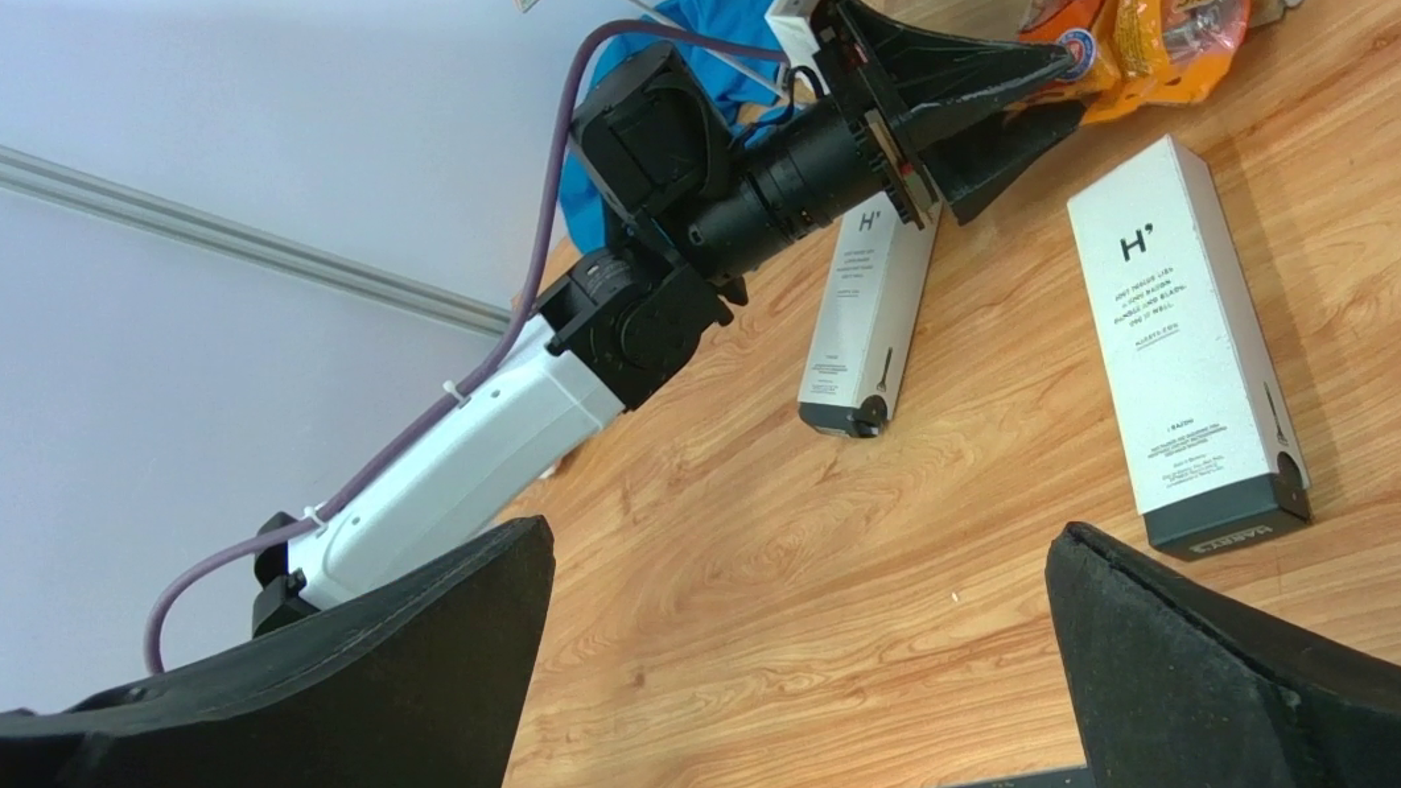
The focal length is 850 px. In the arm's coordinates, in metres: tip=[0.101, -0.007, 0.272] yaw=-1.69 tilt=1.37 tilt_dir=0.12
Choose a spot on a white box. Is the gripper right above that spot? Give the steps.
White box: pixel (1215, 465)
Spot straight below the gripper: (1352, 665)
Gap right in the picture ≈ -0.019 m
Gap up in the picture ≈ 0.076 m
Picture right, in the arm's axes = (cos(yaw), sin(yaw)) = (cos(-1.69), sin(-1.69)) = (-0.119, -0.993)
Picture up, in the arm's axes = (-sin(yaw), cos(yaw)) = (0.993, -0.119)
Move = gap right × picture right + gap up × picture up = -0.019 × (-0.119, -0.993) + 0.076 × (0.993, -0.119) = (0.078, 0.010) m
Goal = tip + move = (0.101, -0.007) + (0.078, 0.010) = (0.179, 0.003) m
Length of the move = √(0.078² + 0.010²) = 0.079 m
Lined up (within 0.02 m)? 0.079 ≥ 0.02, so no
